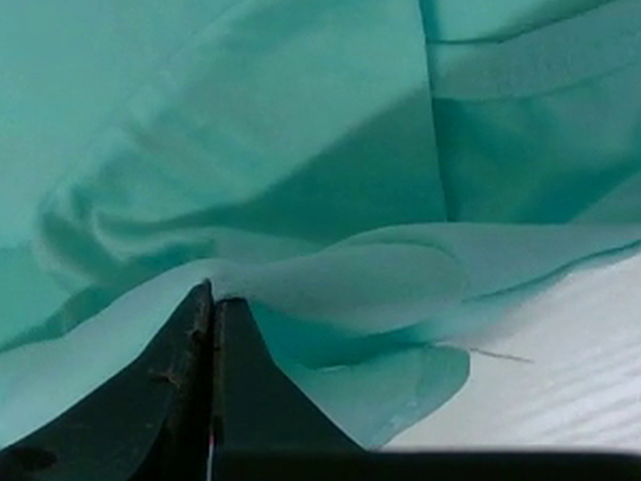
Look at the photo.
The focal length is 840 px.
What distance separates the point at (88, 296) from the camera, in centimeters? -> Approximately 32 cm.
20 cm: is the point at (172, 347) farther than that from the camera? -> No.
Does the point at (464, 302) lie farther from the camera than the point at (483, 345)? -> No.
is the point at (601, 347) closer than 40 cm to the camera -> Yes.
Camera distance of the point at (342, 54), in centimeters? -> That's 24 cm.
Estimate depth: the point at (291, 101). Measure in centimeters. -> I'd estimate 25 cm.
